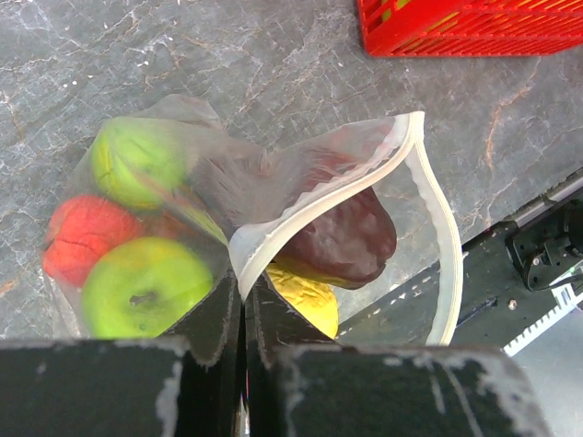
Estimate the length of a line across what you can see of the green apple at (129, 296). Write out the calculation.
Physical span ≈ 7.2 cm
Endpoints: (90, 331), (186, 249)
Span in pixels = sqrt((186 - 90)^2 + (331 - 249)^2) = 126 px
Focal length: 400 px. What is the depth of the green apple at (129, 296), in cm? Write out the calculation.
Depth = focal length * physical span / span in pixels = 400 * 7.2 / 126 = 22.9 cm
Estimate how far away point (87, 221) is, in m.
0.262
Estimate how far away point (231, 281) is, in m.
0.119
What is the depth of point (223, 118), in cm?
35.3
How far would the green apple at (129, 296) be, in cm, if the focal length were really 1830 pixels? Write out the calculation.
Depth = focal length * physical span / span in pixels = 1830 * 7.2 / 126 = 104.6 cm
